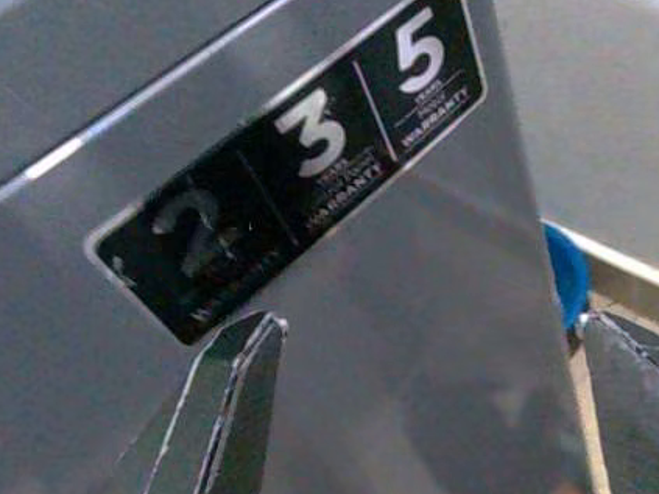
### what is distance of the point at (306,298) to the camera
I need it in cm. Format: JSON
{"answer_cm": 22}

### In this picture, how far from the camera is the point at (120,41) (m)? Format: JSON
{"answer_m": 0.16}

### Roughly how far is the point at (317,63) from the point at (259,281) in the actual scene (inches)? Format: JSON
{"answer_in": 3}

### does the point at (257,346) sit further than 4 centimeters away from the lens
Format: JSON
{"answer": true}

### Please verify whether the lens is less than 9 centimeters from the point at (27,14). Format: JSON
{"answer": false}

